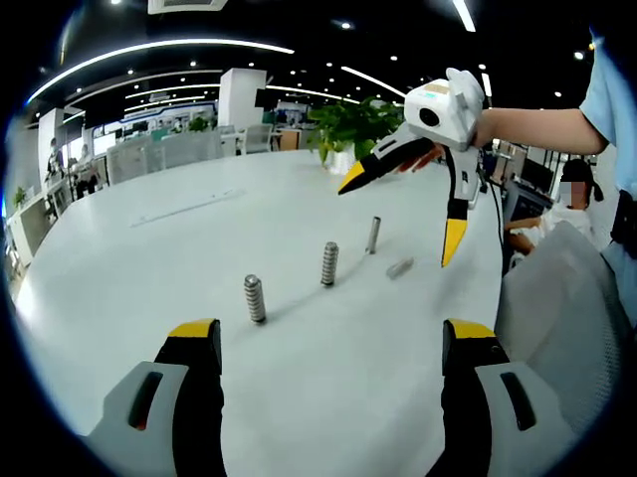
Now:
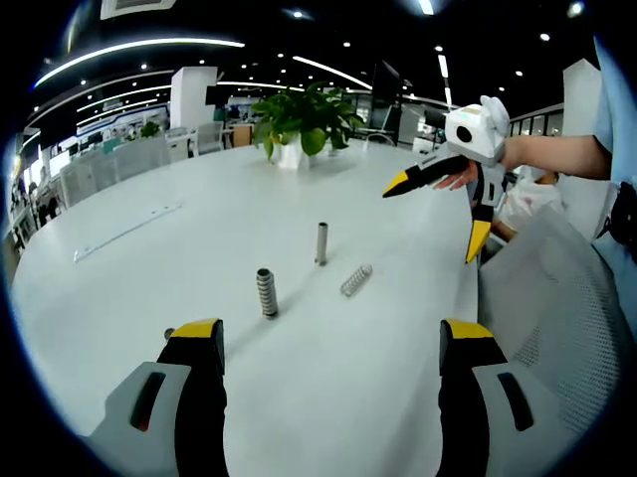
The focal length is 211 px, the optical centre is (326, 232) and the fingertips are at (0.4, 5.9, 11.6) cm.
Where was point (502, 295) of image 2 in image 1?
[520, 300]
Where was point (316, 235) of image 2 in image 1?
[369, 227]
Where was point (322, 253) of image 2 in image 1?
[373, 244]
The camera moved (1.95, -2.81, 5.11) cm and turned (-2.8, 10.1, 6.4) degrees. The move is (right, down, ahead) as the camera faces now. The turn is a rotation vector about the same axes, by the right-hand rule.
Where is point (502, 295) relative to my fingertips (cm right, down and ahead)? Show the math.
In image 1: (520, 300)
Lens distortion: too large to triangulate
Estimated depth: about 19.4 cm
Right of the camera: about 22.9 cm
Down from the camera: about 8.3 cm
From the fingertips = (right, down, depth) - fingertips = (22.9, 8.3, 19.4) - (0.4, 5.9, 11.6) = (22.5, 2.4, 7.8) cm
Between the fingers? no
